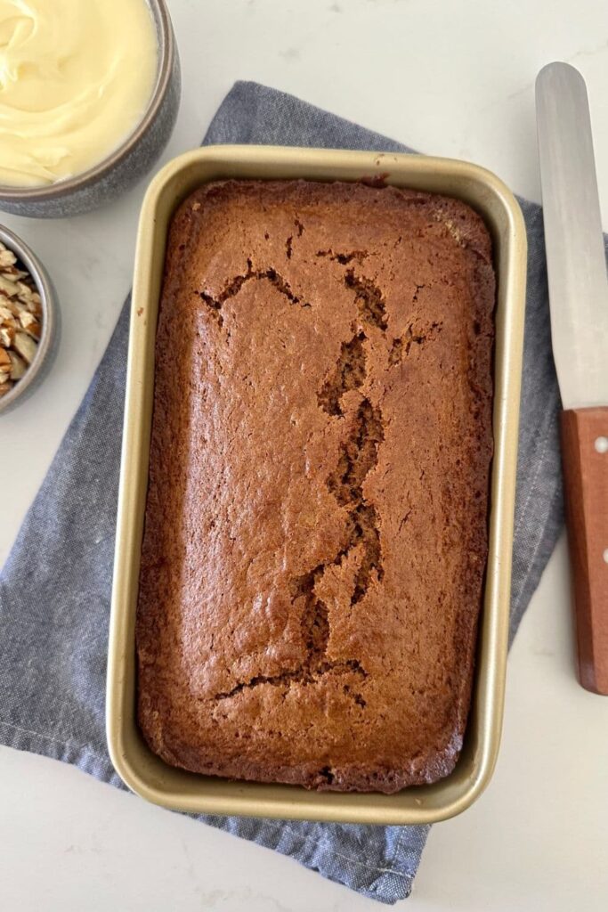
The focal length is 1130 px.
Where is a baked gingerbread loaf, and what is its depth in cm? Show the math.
Location: (314, 486)
Edges: (301, 783), (333, 185)
Span in the image = sqrt((333 - 301)**2 + (783 - 185)**2) = 599 px
Physical span ~ 21.0 cm
Depth = focal length * physical span / span in the image = 1130 * 21.0 / 599 = 39.6 cm
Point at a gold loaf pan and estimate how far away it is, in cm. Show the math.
Location: (134, 488)
Edges: (294, 816), (339, 150)
Span in the image = sqrt((339 - 294)**2 + (816 - 150)**2) = 668 px
Physical span ~ 23.3 cm
Depth = focal length * physical span / span in the image = 1130 * 23.3 / 668 = 39.4 cm
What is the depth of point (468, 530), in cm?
40.1
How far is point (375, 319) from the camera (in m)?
0.402
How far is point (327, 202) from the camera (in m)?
0.407
